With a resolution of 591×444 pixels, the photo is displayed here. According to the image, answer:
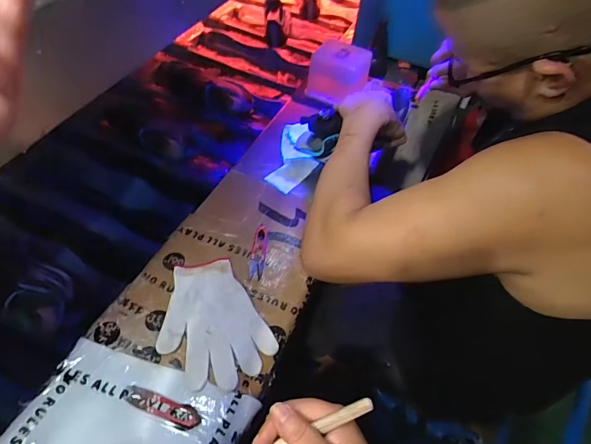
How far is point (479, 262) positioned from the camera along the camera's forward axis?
1.422 ft

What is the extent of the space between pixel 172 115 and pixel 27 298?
2.085 ft

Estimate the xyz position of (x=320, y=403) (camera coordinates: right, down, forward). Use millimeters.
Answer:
(21, 151, 347)

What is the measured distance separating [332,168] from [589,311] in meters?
0.332

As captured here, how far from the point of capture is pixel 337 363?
2.730 feet

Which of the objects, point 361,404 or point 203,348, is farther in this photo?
point 203,348

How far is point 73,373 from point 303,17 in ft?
3.843

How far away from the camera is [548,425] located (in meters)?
0.702

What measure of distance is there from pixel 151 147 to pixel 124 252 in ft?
0.749

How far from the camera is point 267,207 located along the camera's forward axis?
76.3cm

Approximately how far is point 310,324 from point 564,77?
621 mm

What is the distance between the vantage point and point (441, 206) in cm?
42.9

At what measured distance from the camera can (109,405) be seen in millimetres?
521

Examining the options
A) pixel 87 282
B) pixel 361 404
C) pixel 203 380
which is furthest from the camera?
pixel 87 282

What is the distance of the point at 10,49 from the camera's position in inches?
7.73

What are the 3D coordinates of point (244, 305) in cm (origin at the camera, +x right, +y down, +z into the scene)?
(-7.6, 12.4, 61.7)

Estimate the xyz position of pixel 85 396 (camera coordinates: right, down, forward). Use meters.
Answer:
(-0.265, 0.220, 0.525)

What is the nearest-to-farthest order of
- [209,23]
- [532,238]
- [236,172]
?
[532,238] < [236,172] < [209,23]

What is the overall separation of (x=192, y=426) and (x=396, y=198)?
1.211ft

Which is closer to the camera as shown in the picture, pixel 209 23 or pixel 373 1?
pixel 373 1

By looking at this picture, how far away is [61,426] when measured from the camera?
50.2cm

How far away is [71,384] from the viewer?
0.531m

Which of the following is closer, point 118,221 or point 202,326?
point 202,326
